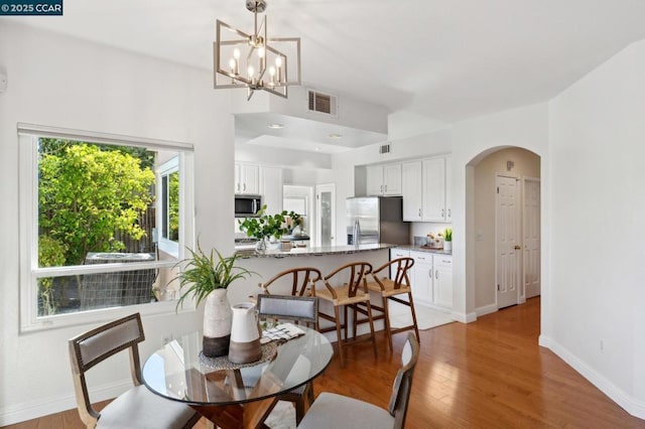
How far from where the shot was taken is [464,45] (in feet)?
8.75

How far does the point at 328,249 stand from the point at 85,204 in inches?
88.4

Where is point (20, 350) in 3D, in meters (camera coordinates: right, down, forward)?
(-2.06, 0.93, 2.41)

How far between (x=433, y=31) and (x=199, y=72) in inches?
77.1

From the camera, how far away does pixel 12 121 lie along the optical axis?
237 cm

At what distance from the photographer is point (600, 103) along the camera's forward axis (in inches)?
120

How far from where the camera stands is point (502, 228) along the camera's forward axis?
210 inches

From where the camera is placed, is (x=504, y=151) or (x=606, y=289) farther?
(x=504, y=151)

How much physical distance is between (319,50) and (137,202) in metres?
1.95

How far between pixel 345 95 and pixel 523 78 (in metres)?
1.68

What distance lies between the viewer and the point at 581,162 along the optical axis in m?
3.32

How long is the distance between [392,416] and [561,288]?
9.87ft

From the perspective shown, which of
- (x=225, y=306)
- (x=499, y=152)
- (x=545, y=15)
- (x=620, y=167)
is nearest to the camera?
(x=225, y=306)

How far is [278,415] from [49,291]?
189cm

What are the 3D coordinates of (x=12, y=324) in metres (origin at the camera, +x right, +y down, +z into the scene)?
(-2.09, 0.75, 2.39)

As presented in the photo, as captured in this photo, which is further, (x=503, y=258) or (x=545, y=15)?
(x=503, y=258)

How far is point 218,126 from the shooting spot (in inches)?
126

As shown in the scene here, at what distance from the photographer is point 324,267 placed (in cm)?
379

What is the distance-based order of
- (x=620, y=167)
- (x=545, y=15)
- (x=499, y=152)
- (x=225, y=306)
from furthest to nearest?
(x=499, y=152)
(x=620, y=167)
(x=545, y=15)
(x=225, y=306)

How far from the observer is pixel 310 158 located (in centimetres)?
718

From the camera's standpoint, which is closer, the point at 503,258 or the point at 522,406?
the point at 522,406

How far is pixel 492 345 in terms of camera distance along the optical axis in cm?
388

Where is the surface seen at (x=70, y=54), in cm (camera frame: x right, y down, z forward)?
(-183, -116, 257)
